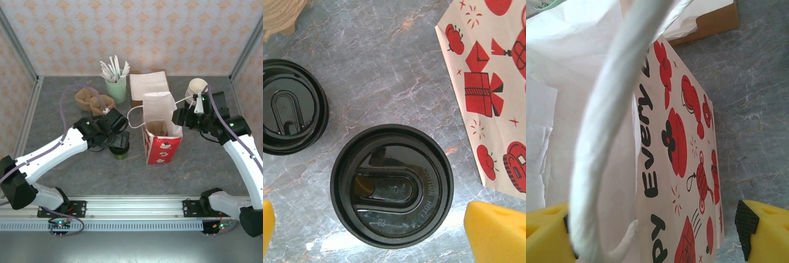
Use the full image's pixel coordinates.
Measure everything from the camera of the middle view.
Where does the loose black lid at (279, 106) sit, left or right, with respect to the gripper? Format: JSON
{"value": "left"}
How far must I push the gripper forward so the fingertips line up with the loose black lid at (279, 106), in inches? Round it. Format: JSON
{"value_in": 5}
